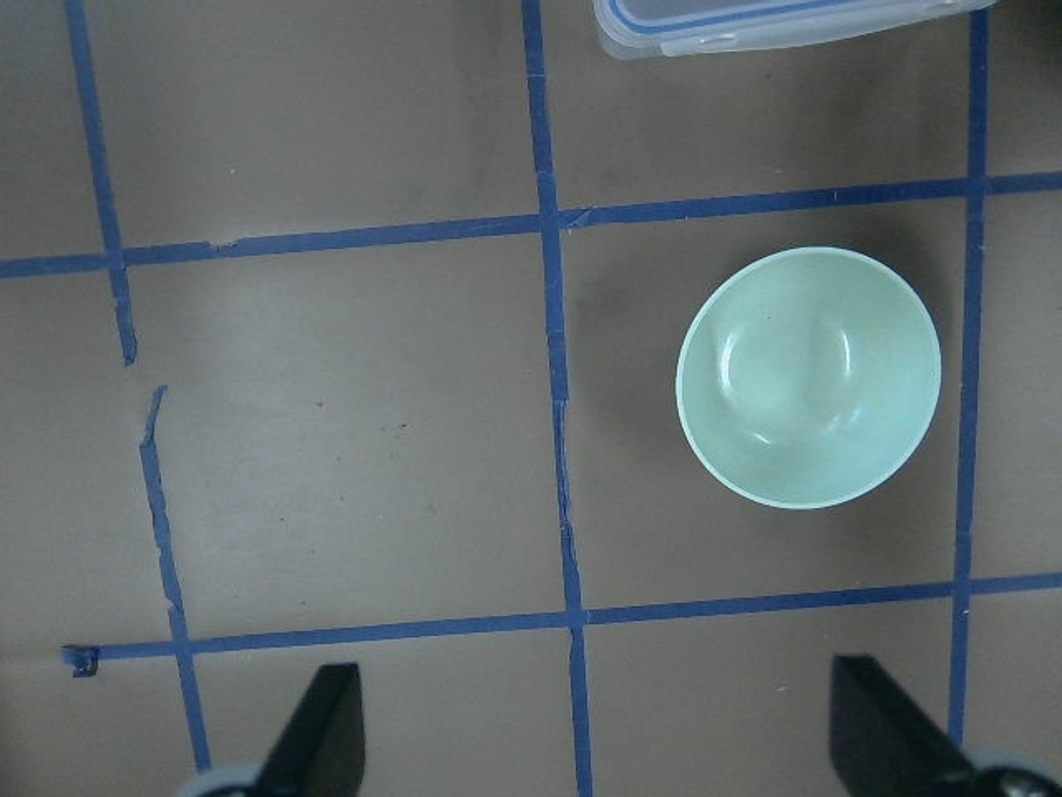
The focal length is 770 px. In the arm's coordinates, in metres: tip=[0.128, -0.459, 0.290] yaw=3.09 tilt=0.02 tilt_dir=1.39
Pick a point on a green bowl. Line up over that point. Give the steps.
Green bowl: pixel (808, 377)
Where the gripper would land: (557, 432)
Offset right in the picture ≈ 0.144 m
Offset up in the picture ≈ 0.028 m
Picture right, in the arm's axes = (cos(yaw), sin(yaw)) = (cos(3.09), sin(3.09)) = (-0.999, 0.052)
Picture up, in the arm's axes = (-sin(yaw), cos(yaw)) = (-0.052, -0.999)
Move = offset right · picture right + offset up · picture up = 0.144 · (-0.999, 0.052) + 0.028 · (-0.052, -0.999) = (-0.145, -0.020) m
Target = tip + move = (0.128, -0.459) + (-0.145, -0.020) = (-0.017, -0.479) m
Distance to move = √((-0.145)² + (-0.020)²) = 0.146 m
Already lined up (within 0.02 m)? 0.146 ≥ 0.02, so no
